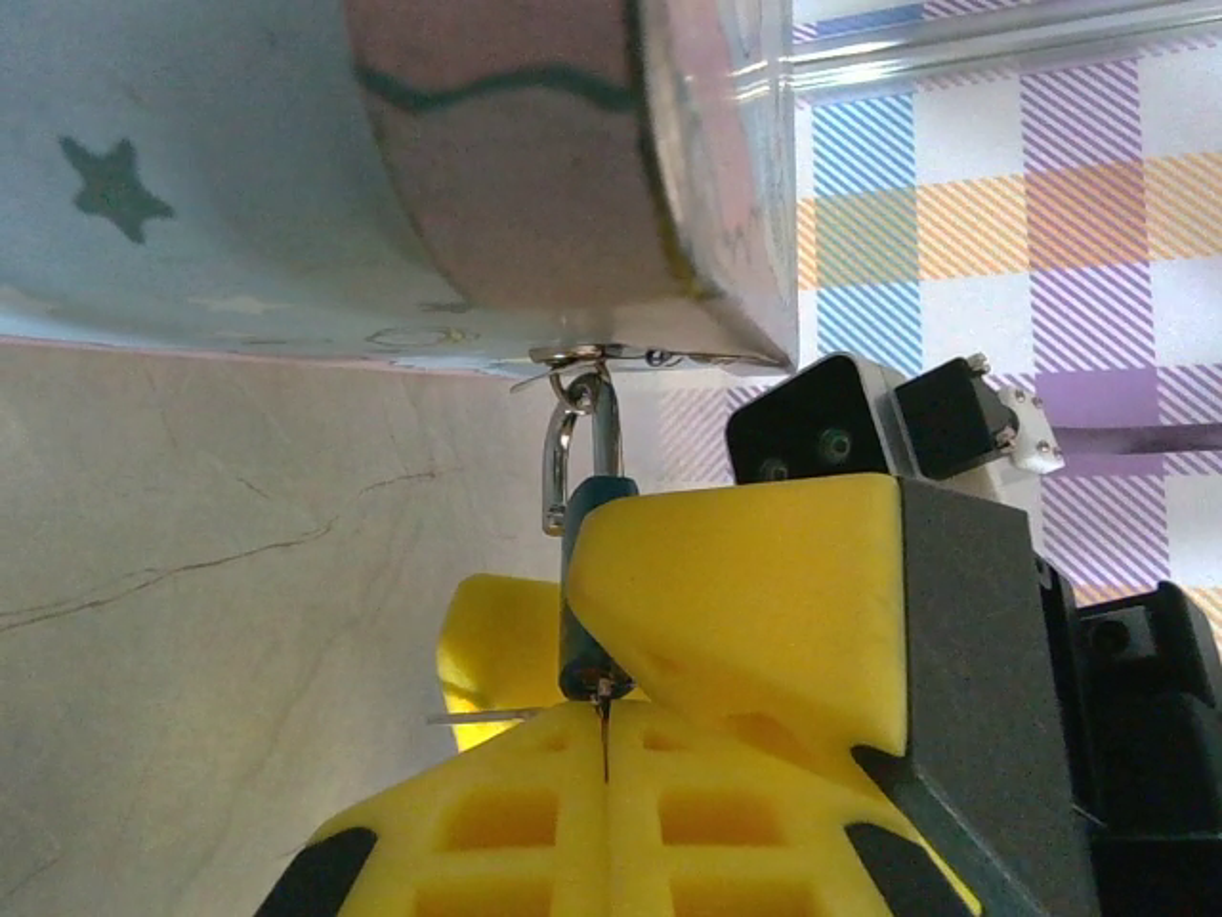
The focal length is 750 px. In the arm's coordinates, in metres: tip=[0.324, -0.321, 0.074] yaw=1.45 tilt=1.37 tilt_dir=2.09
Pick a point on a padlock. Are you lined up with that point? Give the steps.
Padlock: pixel (596, 511)
Where the gripper would land, going straight down: (606, 744)
Offset right in the image ~ -0.007 m
Offset up in the image ~ 0.028 m
Image right, in the arm's axes = (cos(yaw), sin(yaw)) = (cos(1.45), sin(1.45)) = (0.121, 0.993)
Image up, in the arm's axes = (-sin(yaw), cos(yaw)) = (-0.993, 0.121)
Move = offset right * image right + offset up * image up = -0.007 * (0.121, 0.993) + 0.028 * (-0.993, 0.121) = (-0.029, -0.004) m
Goal = tip + move = (0.324, -0.321) + (-0.029, -0.004) = (0.295, -0.325) m
Length of the move = sqrt((-0.029)**2 + (-0.004)**2) = 0.029 m
Lined up (within 0.02 m)? 0.029 >= 0.02, so no
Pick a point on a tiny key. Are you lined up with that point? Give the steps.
Tiny key: pixel (589, 646)
Where the gripper would land, going straight down: (606, 744)
Offset right in the image ~ -0.004 m
Offset up in the image ~ 0.013 m
Image right, in the arm's axes = (cos(yaw), sin(yaw)) = (cos(1.45), sin(1.45)) = (0.121, 0.993)
Image up, in the arm's axes = (-sin(yaw), cos(yaw)) = (-0.993, 0.121)
Move = offset right * image right + offset up * image up = -0.004 * (0.121, 0.993) + 0.013 * (-0.993, 0.121) = (-0.013, -0.002) m
Goal = tip + move = (0.324, -0.321) + (-0.013, -0.002) = (0.311, -0.323) m
Length of the move = sqrt((-0.013)**2 + (-0.002)**2) = 0.013 m
Lined up (within 0.02 m)? 0.013 < 0.02, so yes
